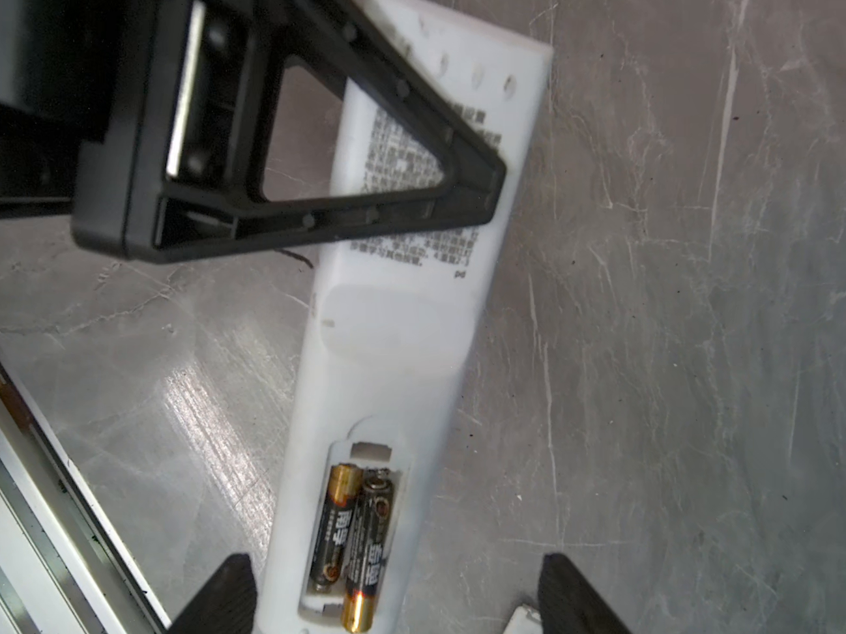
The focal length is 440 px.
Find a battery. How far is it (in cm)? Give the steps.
Location: (364, 560)
Opposite edges: (353, 633), (378, 474)
Size in the image = √((378 − 353)² + (633 − 474)²) = 161 px
Actual size ≈ 4.7 cm
Depth = focal length × actual size ÷ size in the image = 440 × 4.7 ÷ 161 = 12.8 cm
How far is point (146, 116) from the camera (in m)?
0.077
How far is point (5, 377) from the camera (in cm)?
26.0
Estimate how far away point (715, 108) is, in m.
0.282
